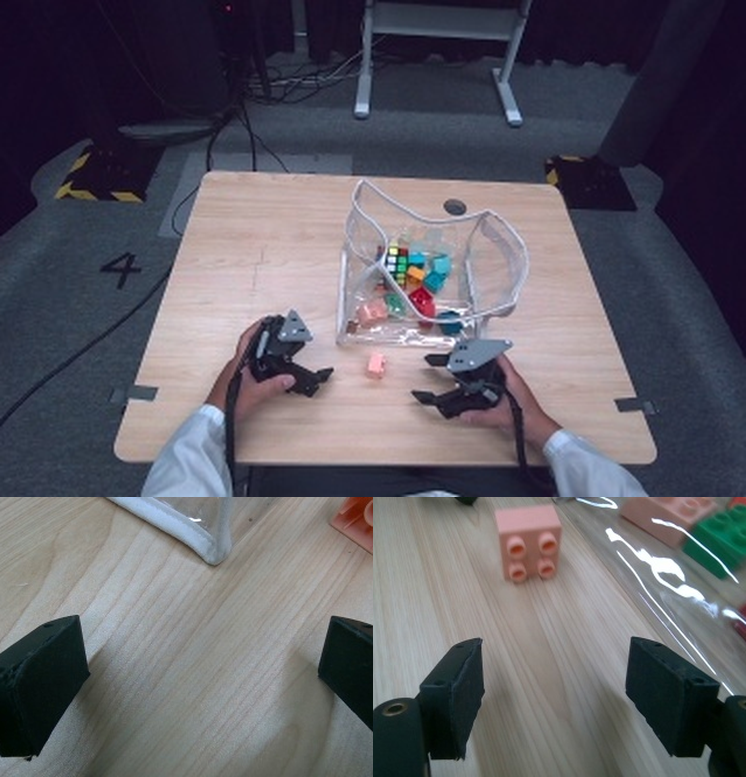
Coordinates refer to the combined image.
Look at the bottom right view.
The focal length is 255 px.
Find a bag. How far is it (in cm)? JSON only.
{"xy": [696, 573], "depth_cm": 15.0}
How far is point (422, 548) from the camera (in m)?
0.161
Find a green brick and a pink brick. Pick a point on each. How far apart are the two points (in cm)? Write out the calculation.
Green brick: pixel (736, 537), depth ≈ 13.6 cm
Pink brick: pixel (528, 542), depth ≈ 12.6 cm
Gap in the image plane ≈ 11.2 cm
Depth gap = 13.6 - 12.6 = 1.0 cm
Straight-line distance = √(gap in the image plane² + depth gap²) = √(11.2² + 1.0²) = 11.2 cm
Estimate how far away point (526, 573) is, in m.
0.138
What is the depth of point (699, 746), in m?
0.068
